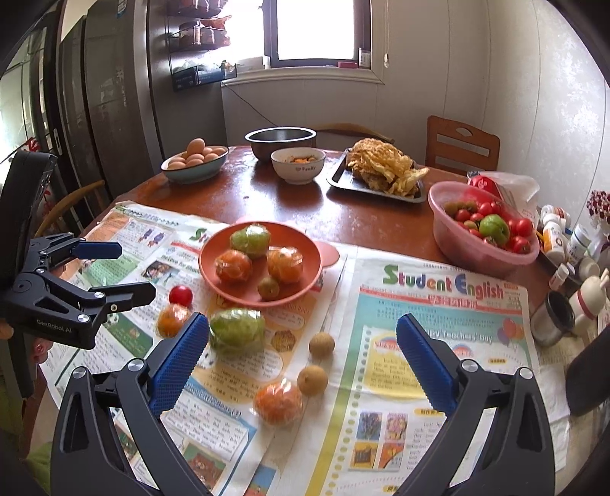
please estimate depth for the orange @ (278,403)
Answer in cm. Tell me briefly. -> The distance from the camera to the orange @ (278,403) is 14.4 cm.
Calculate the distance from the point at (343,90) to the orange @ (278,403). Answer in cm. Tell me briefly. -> The estimated distance from the orange @ (278,403) to the point at (343,90) is 131.3 cm.
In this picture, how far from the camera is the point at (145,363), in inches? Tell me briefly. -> The depth of the point at (145,363) is 2.5 in.
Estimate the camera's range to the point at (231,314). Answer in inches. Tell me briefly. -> From the viewpoint of this photo, the point at (231,314) is 7.7 in away.
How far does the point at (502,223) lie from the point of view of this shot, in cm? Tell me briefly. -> Looking through the camera, the point at (502,223) is about 22.2 cm away.
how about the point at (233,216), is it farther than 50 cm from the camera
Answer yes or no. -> no
